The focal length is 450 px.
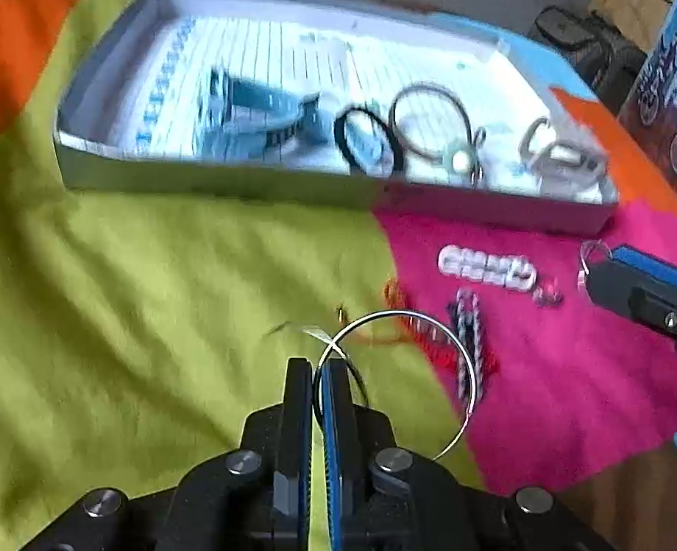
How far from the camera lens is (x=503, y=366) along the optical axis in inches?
8.26

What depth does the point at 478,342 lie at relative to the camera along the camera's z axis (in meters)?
0.206

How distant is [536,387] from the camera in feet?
0.677

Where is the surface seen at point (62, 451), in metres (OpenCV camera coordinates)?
(-0.091, 0.060, 0.123)

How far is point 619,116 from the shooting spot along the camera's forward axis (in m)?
1.054

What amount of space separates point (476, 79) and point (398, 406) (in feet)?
1.078

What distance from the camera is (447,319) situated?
217mm

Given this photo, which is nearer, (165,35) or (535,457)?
(535,457)

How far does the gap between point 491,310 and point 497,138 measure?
0.532 ft

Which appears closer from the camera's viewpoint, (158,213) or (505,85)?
(158,213)

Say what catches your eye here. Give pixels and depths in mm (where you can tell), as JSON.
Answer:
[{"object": "red cord", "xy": [417, 334]}, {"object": "black-and-white braided bracelet", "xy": [469, 334]}, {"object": "bedspread", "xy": [145, 289], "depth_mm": 180}, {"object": "large hoop earring", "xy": [399, 378]}]

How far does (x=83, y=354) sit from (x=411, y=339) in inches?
5.48

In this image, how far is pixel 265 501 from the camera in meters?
0.069

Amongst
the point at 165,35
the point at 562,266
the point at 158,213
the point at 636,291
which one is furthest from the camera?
the point at 165,35

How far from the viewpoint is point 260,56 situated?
32.2cm

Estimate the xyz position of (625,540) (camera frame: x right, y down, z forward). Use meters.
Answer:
(0.141, 0.129, 0.159)

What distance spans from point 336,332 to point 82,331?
0.106 m

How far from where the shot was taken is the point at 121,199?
205 mm
